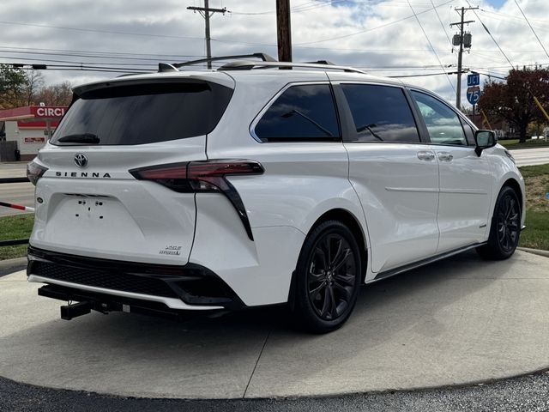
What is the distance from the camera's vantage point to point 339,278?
14.2 feet

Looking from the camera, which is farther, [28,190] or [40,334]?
[28,190]

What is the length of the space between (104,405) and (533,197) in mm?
10594

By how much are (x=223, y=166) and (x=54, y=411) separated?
166 cm

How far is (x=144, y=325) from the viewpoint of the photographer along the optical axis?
4590 mm

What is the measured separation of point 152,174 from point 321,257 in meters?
1.35

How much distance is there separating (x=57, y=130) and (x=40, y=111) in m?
49.5

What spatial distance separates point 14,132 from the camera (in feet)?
190

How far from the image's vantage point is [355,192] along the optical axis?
4.34 meters

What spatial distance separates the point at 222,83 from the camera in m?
3.77

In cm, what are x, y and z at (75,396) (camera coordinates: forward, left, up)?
(337, 115, -110)

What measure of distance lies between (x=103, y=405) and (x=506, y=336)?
2.77m

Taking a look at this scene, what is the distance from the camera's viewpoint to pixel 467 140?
5.96 meters

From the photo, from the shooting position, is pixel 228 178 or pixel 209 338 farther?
pixel 209 338

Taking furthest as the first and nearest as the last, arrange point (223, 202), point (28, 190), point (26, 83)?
point (26, 83), point (28, 190), point (223, 202)

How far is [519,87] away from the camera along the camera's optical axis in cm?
6125

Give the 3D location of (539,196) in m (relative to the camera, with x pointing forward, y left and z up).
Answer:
(11.86, -5.39, 0.20)

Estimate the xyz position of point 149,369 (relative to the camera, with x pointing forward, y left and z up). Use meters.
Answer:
(3.72, 0.80, -1.04)

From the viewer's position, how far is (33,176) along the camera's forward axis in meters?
4.21

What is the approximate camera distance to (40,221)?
4.13 m

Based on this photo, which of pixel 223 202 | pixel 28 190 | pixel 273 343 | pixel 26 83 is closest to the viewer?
pixel 223 202

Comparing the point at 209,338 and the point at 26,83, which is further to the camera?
the point at 26,83

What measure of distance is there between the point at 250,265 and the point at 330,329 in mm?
1030
